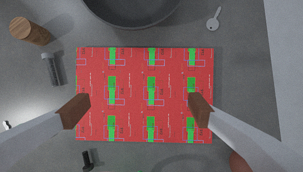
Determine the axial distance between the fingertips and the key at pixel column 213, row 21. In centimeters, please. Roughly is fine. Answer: 16 cm.
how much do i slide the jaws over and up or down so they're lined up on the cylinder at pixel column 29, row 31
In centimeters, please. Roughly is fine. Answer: 18 cm left, 6 cm up.
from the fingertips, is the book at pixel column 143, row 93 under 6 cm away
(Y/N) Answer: N.
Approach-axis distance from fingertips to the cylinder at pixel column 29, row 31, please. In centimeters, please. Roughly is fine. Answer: 12 cm.
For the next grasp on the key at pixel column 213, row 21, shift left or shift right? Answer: Right.
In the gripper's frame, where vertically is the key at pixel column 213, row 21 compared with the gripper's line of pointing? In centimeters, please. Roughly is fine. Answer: 8 cm up.
